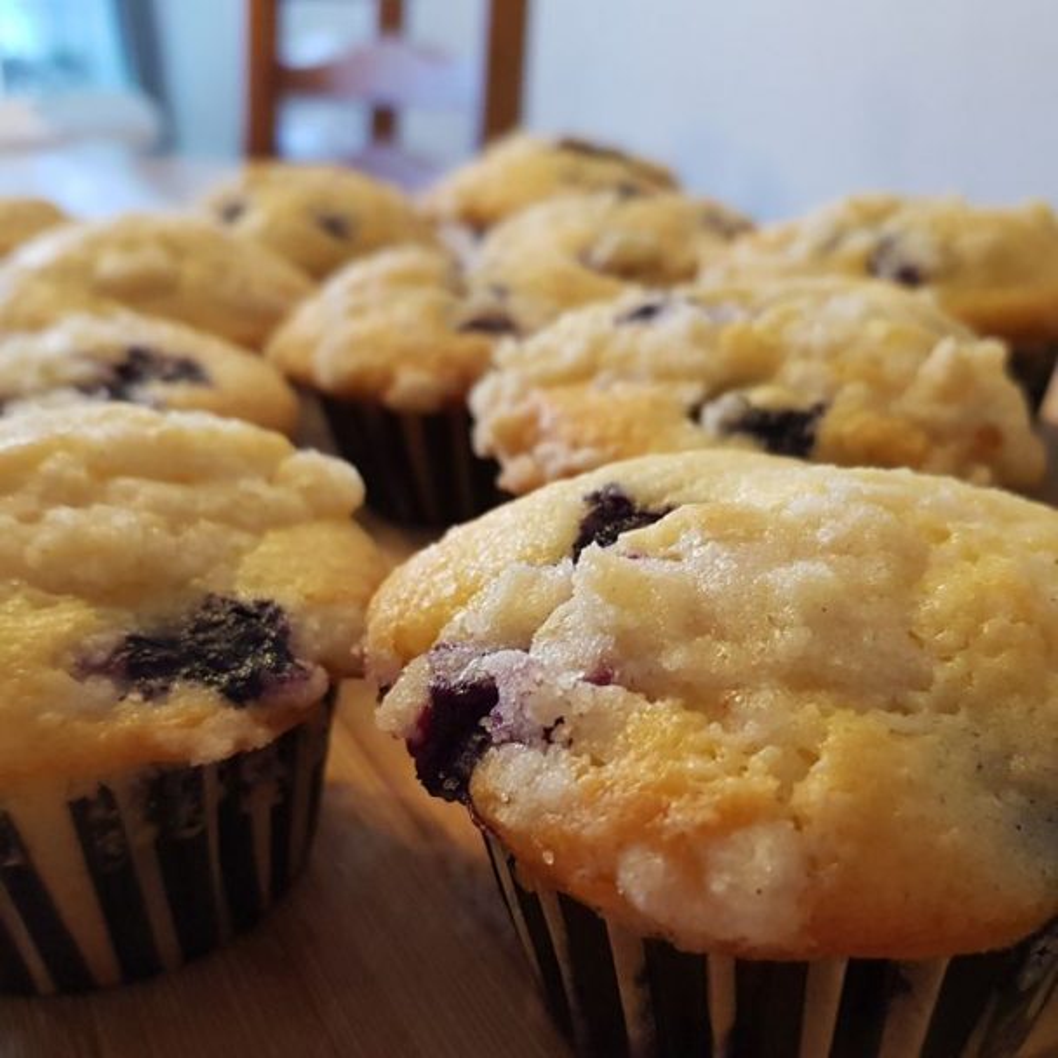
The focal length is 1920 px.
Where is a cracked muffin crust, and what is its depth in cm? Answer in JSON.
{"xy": [757, 383], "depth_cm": 27.9}
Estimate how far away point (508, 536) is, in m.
0.230
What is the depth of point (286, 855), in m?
0.244
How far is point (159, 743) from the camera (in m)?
0.216
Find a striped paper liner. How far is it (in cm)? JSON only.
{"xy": [768, 997], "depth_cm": 20.5}
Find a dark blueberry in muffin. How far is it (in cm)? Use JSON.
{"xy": [207, 653], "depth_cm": 22.5}
